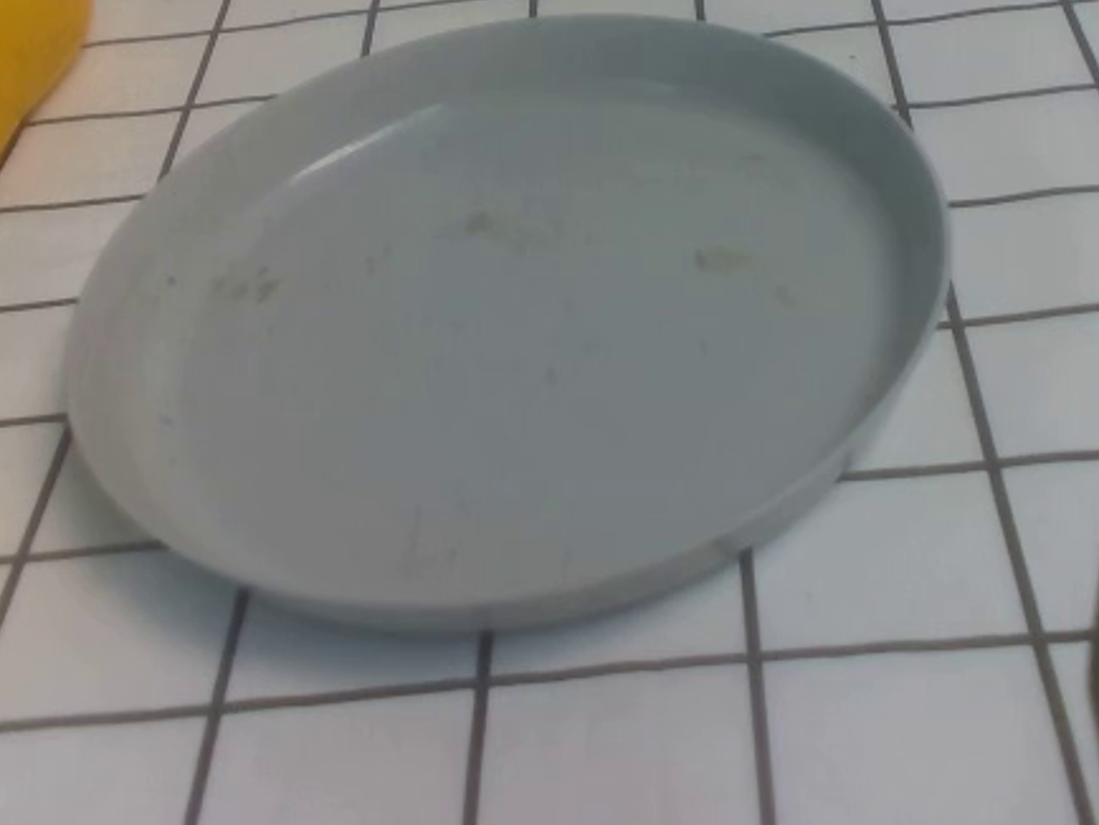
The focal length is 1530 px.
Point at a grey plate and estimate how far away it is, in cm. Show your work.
Position in the image: (520, 315)
Edges: (73, 435), (948, 216)
Apparent span = sqrt((948 - 73)**2 + (435 - 216)**2) = 902 px
Physical span ~ 19.8 cm
Depth = focal length * physical span / apparent span = 1530 * 19.8 / 902 = 33.6 cm
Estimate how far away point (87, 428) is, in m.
0.33
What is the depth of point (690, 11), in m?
0.48
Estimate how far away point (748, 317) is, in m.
0.35
